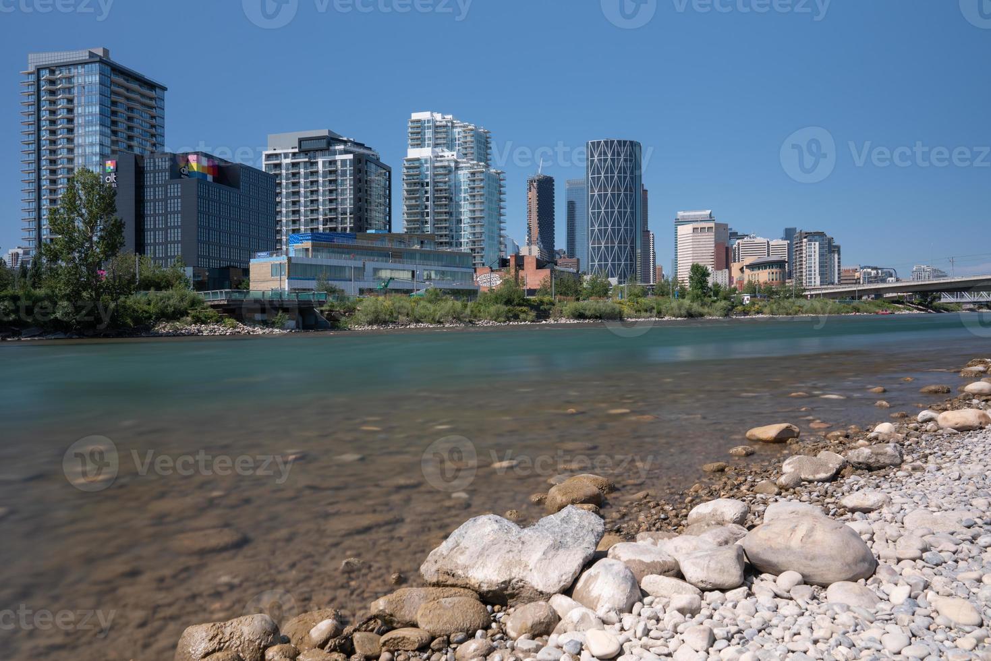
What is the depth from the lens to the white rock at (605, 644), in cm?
434.8
